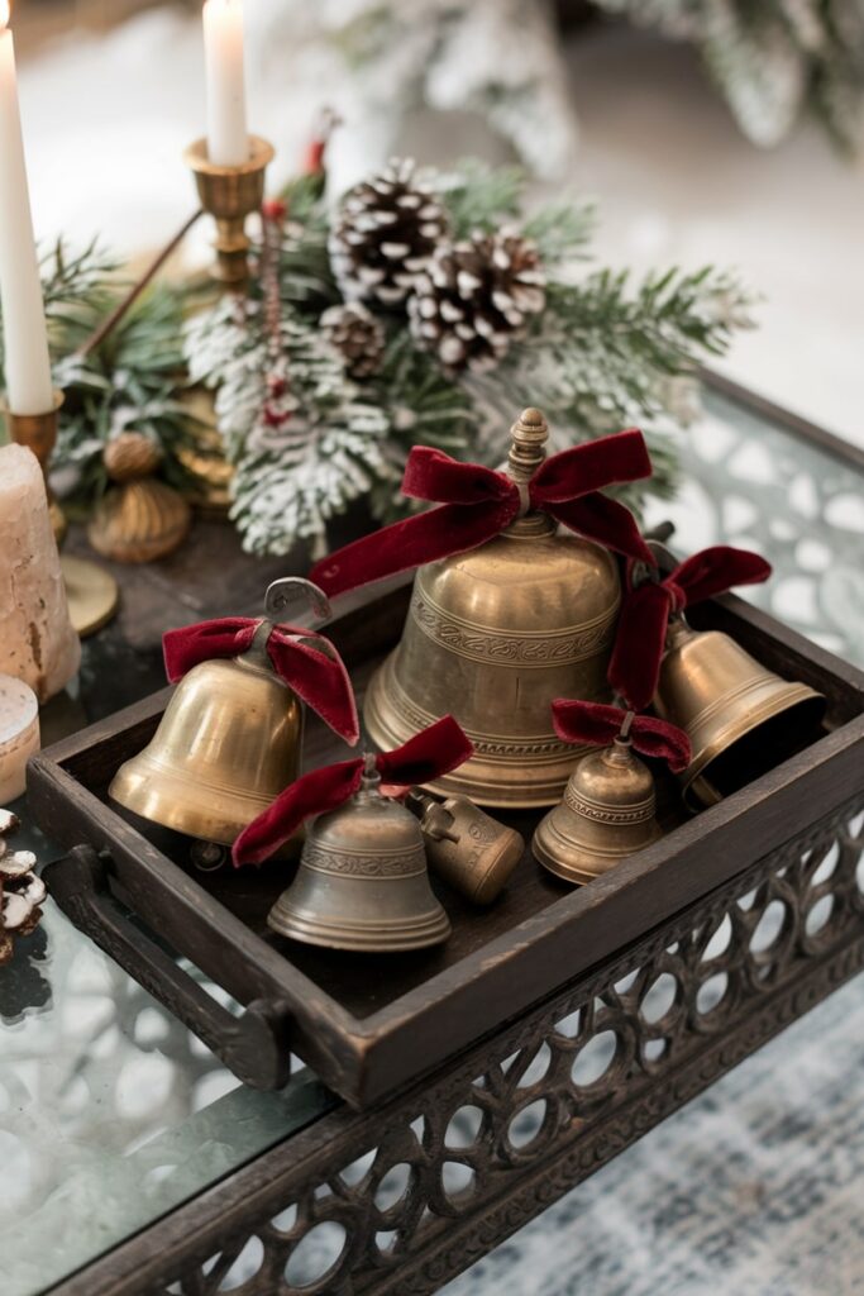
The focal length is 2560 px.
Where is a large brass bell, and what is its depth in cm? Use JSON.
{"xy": [504, 647], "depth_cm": 122.0}
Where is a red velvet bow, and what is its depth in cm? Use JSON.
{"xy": [495, 509], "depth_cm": 122.2}
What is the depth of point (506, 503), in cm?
122.0
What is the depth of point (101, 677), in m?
1.360
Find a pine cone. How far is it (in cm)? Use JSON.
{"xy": [386, 234], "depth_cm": 143.1}
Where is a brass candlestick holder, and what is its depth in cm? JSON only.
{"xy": [230, 203], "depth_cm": 137.7}
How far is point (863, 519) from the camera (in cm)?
154.4
